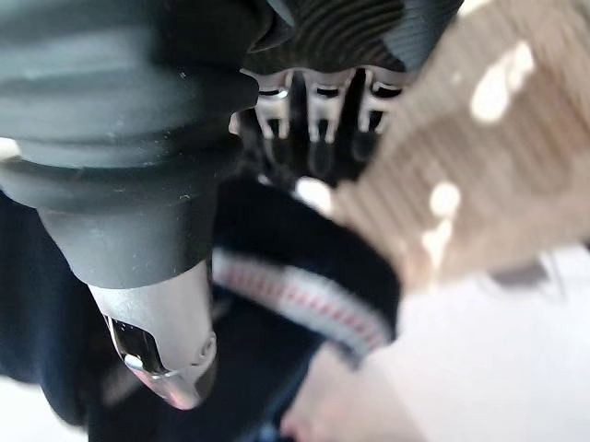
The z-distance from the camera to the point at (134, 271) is 70 millimetres.
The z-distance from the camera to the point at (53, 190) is 54 millimetres.
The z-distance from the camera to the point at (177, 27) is 46 millimetres.
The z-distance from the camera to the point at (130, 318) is 79 millimetres.
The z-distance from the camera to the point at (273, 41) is 76 millimetres.
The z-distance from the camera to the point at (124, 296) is 75 millimetres.
